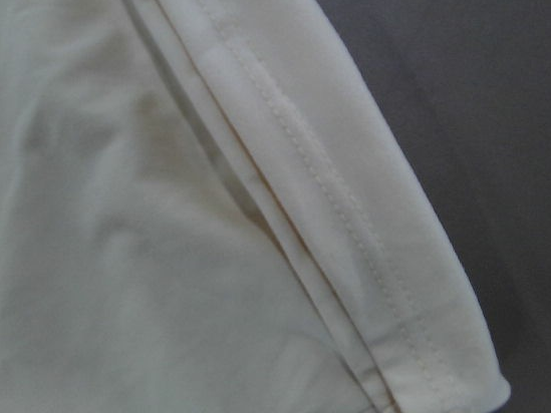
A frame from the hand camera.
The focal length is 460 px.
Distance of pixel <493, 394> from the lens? ~13.0 cm
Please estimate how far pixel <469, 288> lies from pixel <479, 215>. ~3.6 cm
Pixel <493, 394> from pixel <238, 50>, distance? ~12.9 cm
